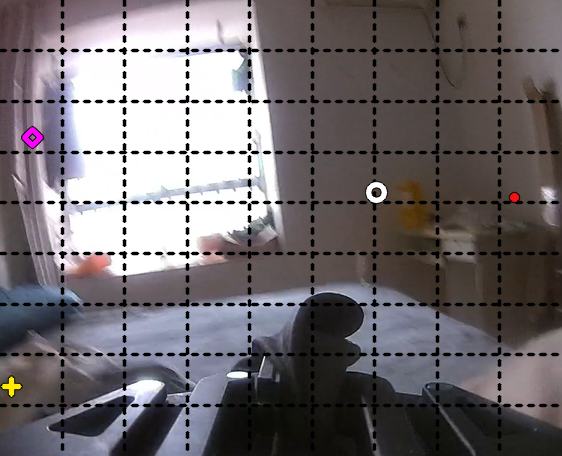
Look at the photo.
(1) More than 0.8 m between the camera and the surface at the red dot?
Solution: yes
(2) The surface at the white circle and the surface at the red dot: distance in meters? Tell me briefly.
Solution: approx 0.82 m
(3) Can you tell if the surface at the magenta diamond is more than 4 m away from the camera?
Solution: no
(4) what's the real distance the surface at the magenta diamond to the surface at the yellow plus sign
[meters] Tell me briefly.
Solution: It's about 2.19 m.
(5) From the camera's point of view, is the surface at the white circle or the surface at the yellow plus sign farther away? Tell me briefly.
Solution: That's the surface at the white circle.
